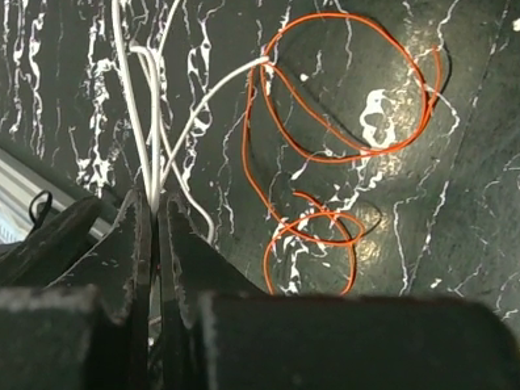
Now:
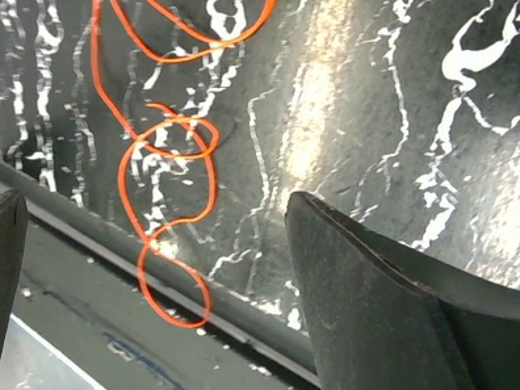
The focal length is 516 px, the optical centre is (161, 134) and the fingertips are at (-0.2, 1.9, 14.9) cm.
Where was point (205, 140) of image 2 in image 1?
[349, 230]
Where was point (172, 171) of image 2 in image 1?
[312, 253]
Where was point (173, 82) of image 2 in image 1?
[320, 177]
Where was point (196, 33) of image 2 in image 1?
[346, 139]
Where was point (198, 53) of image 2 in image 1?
[347, 156]
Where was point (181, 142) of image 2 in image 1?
[323, 229]
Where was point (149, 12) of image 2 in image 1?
[301, 115]
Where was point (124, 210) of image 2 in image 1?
[263, 281]
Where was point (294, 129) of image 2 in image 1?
[437, 233]
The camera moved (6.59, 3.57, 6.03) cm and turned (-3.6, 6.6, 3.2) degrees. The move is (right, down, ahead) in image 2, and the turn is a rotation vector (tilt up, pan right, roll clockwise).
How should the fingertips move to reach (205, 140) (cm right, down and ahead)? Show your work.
Match in image 1: (349, 230)
Lens distortion: small
With the camera's turn undone = (349, 230) rotated by (3.6, -6.6, -3.2) degrees = (287, 186)
Shift in x = 287 − 205 = 82 px
Pixels from centre = 287 − 161 = 126 px
Depth = (focal length × move right − pixels from centre × move ahead) / shift = (516 × 6.59 − 126 × 6.03) / 82 = (3400.44 − 759.78) / 82 = 2640.66 / 82 = 32.2 cm
Right of the camera = (x − centre x) × depth / focal length = (205 − 161) × 32.2 / 516 = 2.7 cm
Down from the camera = (y − centre y) × depth / focal length = (140 − 134) × 32.2 / 516 = 0.4 cm
From the fingertips = (right, down, depth) − fingertips = (2.7, 0.4, 32.2) − (-0.2, 1.9, 14.9) = (2.9, -1.5, 17.3) cm
Would the fingertips close on that exact spot? no
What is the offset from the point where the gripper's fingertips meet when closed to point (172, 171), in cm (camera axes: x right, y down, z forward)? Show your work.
Match in image 1: (312, 253)
Lens distortion: small
With the camera's turn undone = (312, 253) rotated by (3.6, -6.6, -3.2) degrees = (253, 210)
Shift in x = 253 − 172 = 81 px
Pixels from centre = 253 − 161 = 92 px
Depth = (focal length × move right − pixels from centre × move ahead) / shift = (516 × 6.59 − 92 × 6.03) / 81 = (3400.44 − 554.76) / 81 = 2845.68 / 81 = 35.1 cm
Right of the camera = (x − centre x) × depth / focal length = (172 − 161) × 35.1 / 516 = 0.7 cm
Down from the camera = (y − centre y) × depth / focal length = (171 − 134) × 35.1 / 516 = 2.5 cm
From the fingertips = (right, down, depth) − fingertips = (0.7, 2.5, 35.1) − (-0.2, 1.9, 14.9) = (0.9, 0.6, 20.2) cm
Would the fingertips close on that exact spot? no
